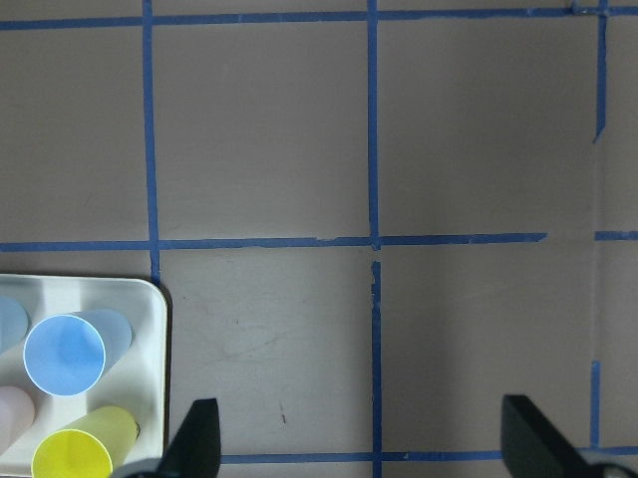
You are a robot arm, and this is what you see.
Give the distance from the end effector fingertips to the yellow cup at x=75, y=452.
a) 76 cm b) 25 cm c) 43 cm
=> c
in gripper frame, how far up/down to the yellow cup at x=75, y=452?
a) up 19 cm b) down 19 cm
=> b
